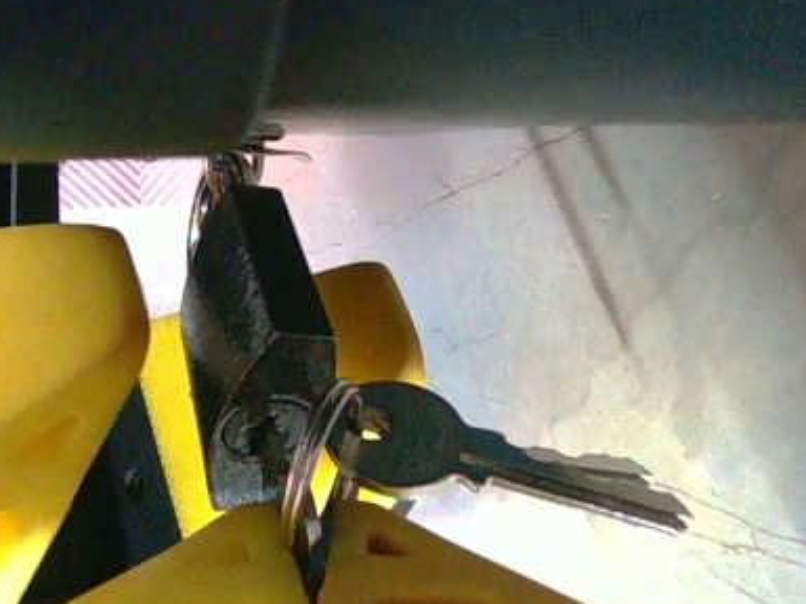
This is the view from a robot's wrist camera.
Compute the left/right, up/down and forward/back components of the move to the silver key located at (418, 443), in the hand frame. (Unit: mm) A rough figure will do. Don't use digits.
right by thirteen millimetres, up by seven millimetres, forward by twelve millimetres

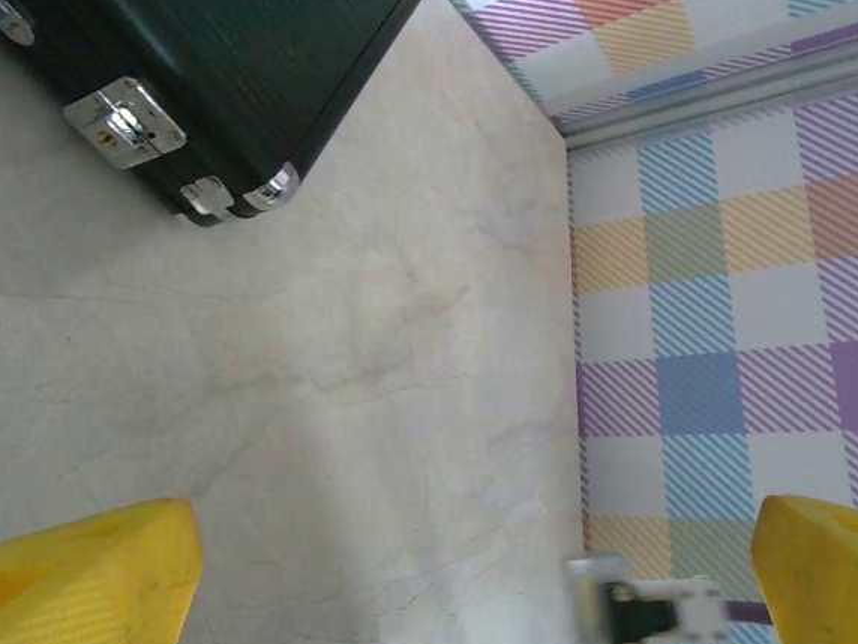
Compute the left/right, up/down and forward/back components of the move to the black case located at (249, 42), in the hand frame. (Unit: mm) A rough figure will do. Don't use digits.
left by eighty millimetres, up by sixty-six millimetres, forward by one hundred sixty-three millimetres

